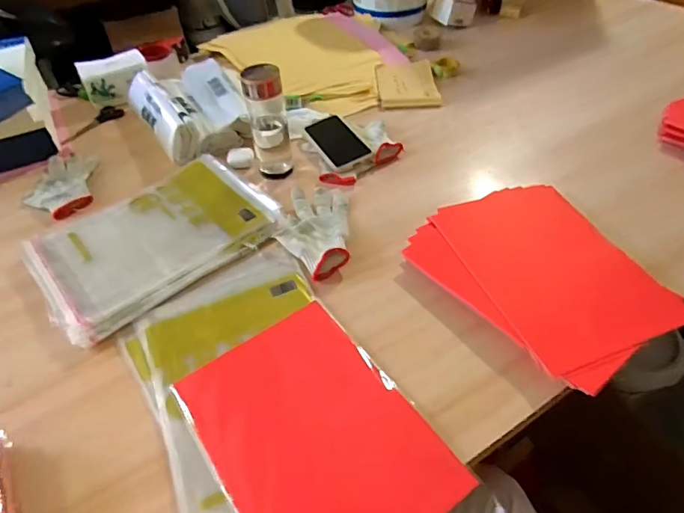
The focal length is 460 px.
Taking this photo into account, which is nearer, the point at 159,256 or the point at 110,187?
the point at 159,256

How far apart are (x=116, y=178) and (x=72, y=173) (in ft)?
0.274

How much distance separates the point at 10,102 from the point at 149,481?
2.317ft

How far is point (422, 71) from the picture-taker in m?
1.076

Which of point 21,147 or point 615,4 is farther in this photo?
point 615,4

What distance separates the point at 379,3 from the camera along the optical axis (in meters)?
1.265

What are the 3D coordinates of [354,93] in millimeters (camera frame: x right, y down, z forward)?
(28, -374, 1045)

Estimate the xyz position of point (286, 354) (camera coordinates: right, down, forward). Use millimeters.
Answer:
(-70, 125, 583)

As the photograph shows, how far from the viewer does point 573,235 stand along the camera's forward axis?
26.28 inches

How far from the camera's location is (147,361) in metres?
0.571

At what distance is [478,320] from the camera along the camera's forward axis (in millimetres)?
590

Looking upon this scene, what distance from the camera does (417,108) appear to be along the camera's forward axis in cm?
99.2

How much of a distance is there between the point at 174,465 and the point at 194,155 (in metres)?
0.579

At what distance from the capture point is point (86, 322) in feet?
1.949

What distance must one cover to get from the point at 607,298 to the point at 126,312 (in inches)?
25.78

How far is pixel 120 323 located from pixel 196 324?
0.319 ft

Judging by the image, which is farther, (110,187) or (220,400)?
(110,187)

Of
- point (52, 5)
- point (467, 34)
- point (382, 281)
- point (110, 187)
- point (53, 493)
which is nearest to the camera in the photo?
point (53, 493)

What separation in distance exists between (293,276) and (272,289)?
35 mm

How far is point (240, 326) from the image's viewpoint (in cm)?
60.6

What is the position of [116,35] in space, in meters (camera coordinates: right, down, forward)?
(-1.124, -1.102, 2.276)

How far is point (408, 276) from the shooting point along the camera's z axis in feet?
2.142

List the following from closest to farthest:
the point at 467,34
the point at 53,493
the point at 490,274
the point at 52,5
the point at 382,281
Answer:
the point at 53,493
the point at 382,281
the point at 490,274
the point at 467,34
the point at 52,5
